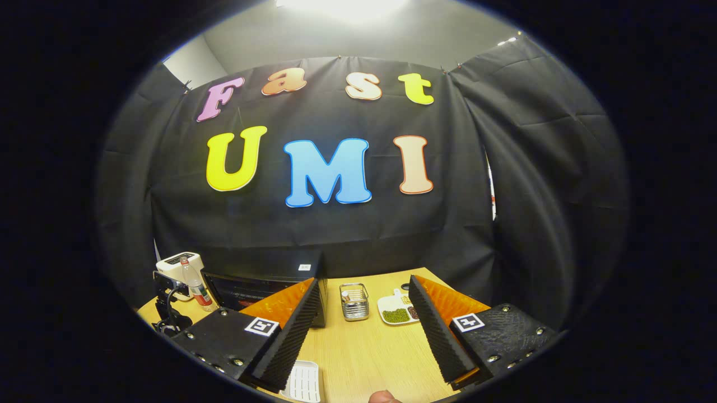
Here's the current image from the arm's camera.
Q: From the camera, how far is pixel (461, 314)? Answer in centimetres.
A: 7.3 cm
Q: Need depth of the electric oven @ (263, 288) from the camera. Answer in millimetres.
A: 318 mm
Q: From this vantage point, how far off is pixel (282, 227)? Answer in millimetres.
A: 637 mm
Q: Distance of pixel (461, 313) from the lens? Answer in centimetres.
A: 7.3 cm
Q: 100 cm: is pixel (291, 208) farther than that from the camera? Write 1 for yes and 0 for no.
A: 0
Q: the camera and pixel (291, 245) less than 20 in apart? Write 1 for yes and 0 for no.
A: 0
